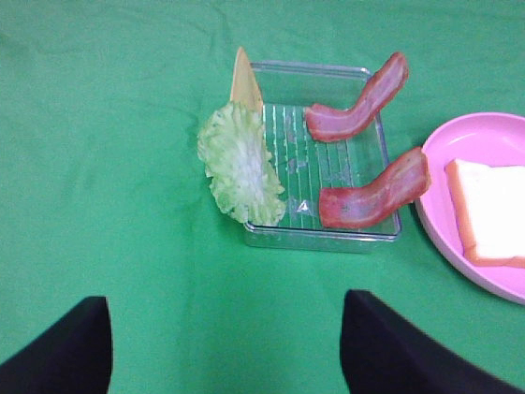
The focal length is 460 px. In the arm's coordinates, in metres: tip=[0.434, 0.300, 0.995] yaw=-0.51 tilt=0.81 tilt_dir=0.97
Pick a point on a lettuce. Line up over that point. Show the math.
Lettuce: at (245, 186)
Where the gripper would land: (180, 392)
Offset right in the picture: about 0.045 m
Offset up in the picture: about 0.157 m
Picture right, in the arm's axes = (cos(yaw), sin(yaw)) = (cos(-0.51), sin(-0.51)) = (0.873, -0.488)
Picture up, in the arm's axes = (-sin(yaw), cos(yaw)) = (0.488, 0.873)
Move = offset right * picture right + offset up * picture up = 0.045 * (0.873, -0.488) + 0.157 * (0.488, 0.873) = (0.116, 0.115) m
Goal = tip + move = (0.434, 0.300) + (0.116, 0.115) = (0.550, 0.415) m
Distance to move = sqrt(0.116^2 + 0.115^2) = 0.163 m
Lined up to begin with (within 0.02 m)? 0.163 >= 0.02, so no
